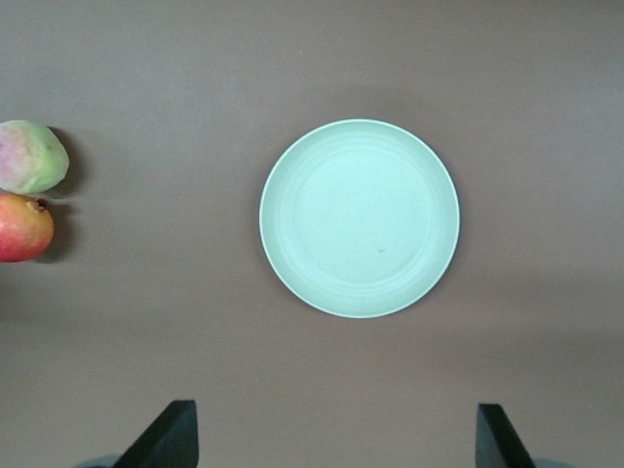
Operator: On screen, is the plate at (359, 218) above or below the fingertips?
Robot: Above.
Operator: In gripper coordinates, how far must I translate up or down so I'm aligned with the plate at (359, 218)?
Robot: 4.1 cm up.
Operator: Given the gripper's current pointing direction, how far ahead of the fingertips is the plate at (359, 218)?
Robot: ~40.0 cm.
